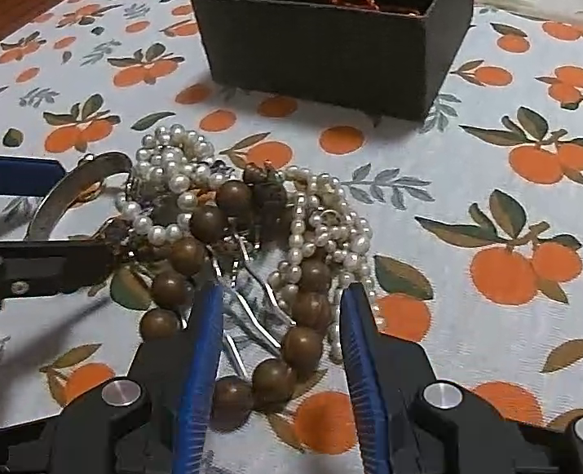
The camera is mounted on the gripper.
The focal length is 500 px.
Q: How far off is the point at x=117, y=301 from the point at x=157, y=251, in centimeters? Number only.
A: 2.6
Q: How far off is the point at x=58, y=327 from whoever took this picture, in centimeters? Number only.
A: 18.2
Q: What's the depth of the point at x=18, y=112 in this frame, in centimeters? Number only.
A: 29.9
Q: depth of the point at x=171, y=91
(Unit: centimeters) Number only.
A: 28.3
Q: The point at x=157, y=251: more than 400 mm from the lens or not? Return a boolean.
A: False
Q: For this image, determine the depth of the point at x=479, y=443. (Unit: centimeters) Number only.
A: 6.9
